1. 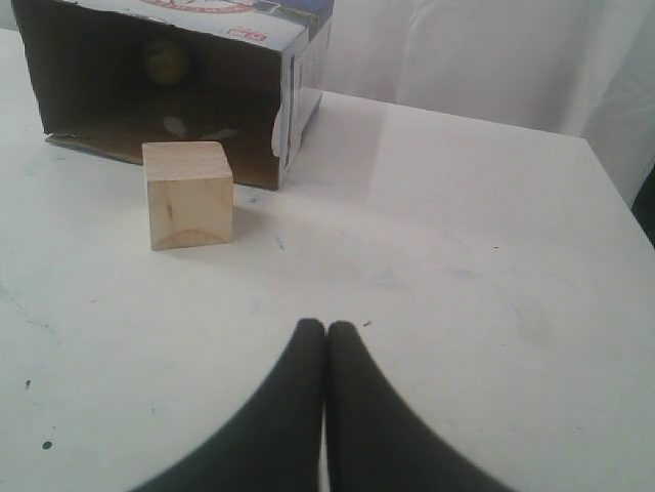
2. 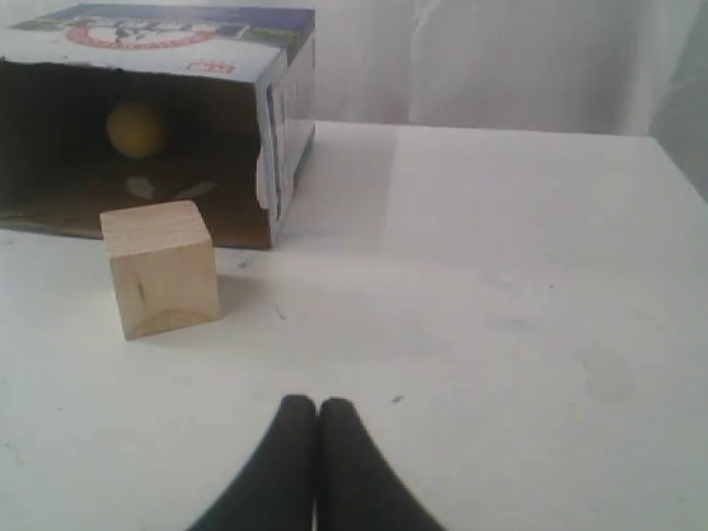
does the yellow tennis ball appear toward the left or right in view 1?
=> left
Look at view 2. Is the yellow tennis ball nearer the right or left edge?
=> left
